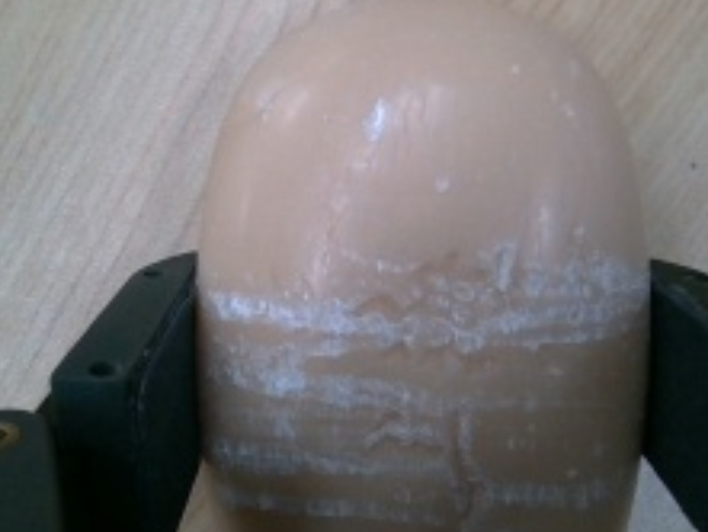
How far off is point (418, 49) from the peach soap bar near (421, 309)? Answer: About 2.7 cm apart.
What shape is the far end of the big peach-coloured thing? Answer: It is rounded, like a smooth dome.
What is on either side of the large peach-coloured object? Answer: dark gripper jaws
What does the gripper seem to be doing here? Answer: gripping a peach-coloured object
